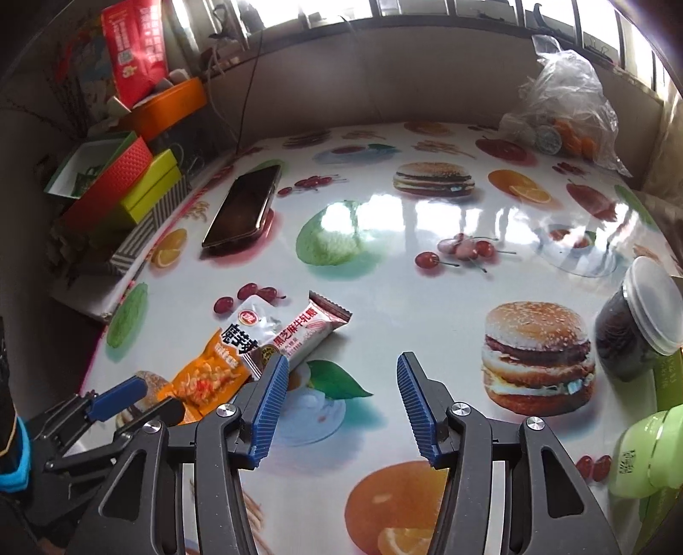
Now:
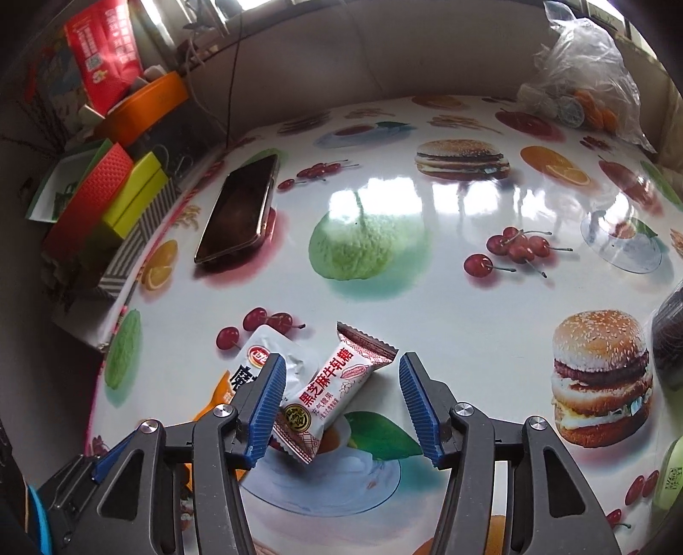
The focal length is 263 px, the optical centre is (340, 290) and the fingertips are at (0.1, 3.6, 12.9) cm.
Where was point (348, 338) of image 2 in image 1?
[316, 303]
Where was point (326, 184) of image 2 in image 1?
[317, 193]
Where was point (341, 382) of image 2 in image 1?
[305, 330]
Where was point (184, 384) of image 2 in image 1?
[181, 341]
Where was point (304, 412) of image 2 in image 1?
[275, 351]
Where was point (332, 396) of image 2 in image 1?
[297, 340]
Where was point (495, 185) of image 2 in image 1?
[456, 200]
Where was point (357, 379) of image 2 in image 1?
[318, 330]
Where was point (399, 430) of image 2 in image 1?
[348, 376]
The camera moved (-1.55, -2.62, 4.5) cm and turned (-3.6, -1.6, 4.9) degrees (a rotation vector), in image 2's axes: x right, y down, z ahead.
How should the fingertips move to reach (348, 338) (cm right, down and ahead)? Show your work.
Same point in image 1: (316, 303)
Lens distortion: small
Corrected for the turn = (316, 303) rotated by (3.6, 1.6, -4.9) degrees = (324, 288)
Shift in y = 288 - 338 = -50 px
Pixels from centre = 288 - 290 = -2 px
Depth = (focal length · move down - pixels from centre · move ahead) / shift = (263 · (-2.62) - (-2) · 4.5) / (-50) = (-689.06 - (-9)) / (-50) = -680.06 / (-50) = 13.6 cm
Right of the camera = (x - centre x) · depth / focal length = (348 - 340) · 13.6 / 263 = 0.4 cm
Down from the camera = (y - centre y) · depth / focal length = (338 - 290) · 13.6 / 263 = 2.5 cm
Offset = (right, down, depth) - fingertips = (0.4, 2.5, 13.6) - (0.1, 3.6, 12.9) = (0.3, -1.1, 0.7) cm
If I closed now, would that point be between the fingertips? maybe
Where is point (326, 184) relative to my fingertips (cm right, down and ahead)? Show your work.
Same point in image 1: (317, 193)
Lens distortion: too large to triangulate
Depth ≈ 23.5 cm
Right of the camera ≈ -1.3 cm
Down from the camera ≈ -10.1 cm
Offset = (right, down, depth) - fingertips = (-1.3, -10.1, 23.5) - (0.1, 3.6, 12.9) = (-1.4, -13.7, 10.6) cm
If I closed now, would that point be between the fingertips? no
